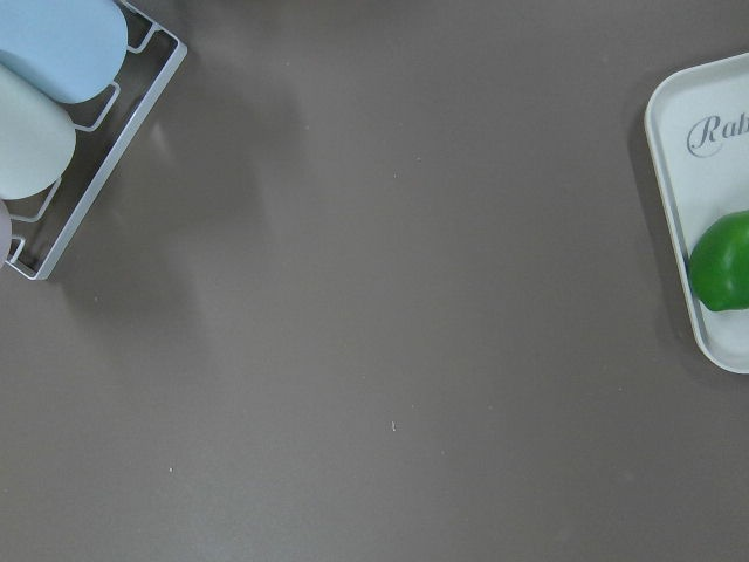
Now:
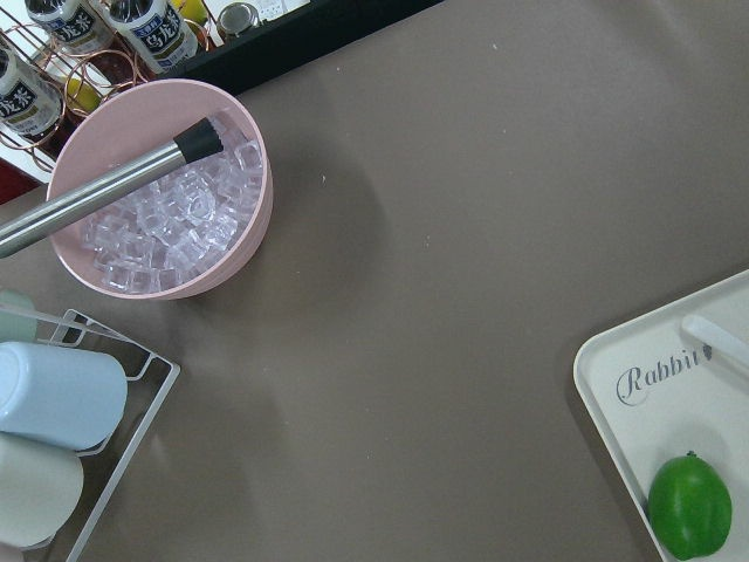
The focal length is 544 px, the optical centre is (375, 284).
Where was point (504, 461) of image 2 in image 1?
[544, 199]
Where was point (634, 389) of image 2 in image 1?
[708, 139]
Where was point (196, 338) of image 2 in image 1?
[208, 16]
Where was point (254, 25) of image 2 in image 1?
out of view
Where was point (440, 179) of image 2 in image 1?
out of view
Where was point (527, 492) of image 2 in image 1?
[561, 233]
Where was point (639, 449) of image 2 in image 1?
[695, 203]
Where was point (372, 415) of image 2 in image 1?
[405, 130]
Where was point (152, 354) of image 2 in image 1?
[156, 25]
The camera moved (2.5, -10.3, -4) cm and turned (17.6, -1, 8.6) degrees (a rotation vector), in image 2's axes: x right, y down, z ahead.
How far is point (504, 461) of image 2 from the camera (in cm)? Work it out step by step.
In image 1: (544, 199)
Lens distortion: small
Without the rotation = (544, 199) rotated by (-17.6, 1, -8.6) degrees = (551, 342)
Parallax in y = 342 - 461 = -119 px
Pixels from centre = 342 - 284 = 58 px
Depth = (focal length * move down - pixels from centre * move ahead) / parallax = (544 * (-10.3) - 58 * (-4)) / (-119) = (-5603.2 - (-232)) / (-119) = -5371.2 / (-119) = 45.1 cm
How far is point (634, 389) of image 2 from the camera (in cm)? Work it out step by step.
In image 1: (708, 139)
Lens distortion: small
Without the rotation = (708, 139) rotated by (-17.6, 1, -8.6) degrees = (693, 261)
Parallax in y = 261 - 389 = -128 px
Pixels from centre = 261 - 284 = -23 px
Depth = (focal length * move down - pixels from centre * move ahead) / parallax = (544 * (-10.3) - (-23) * (-4)) / (-128) = (-5603.2 - 92) / (-128) = -5695.2 / (-128) = 44.5 cm
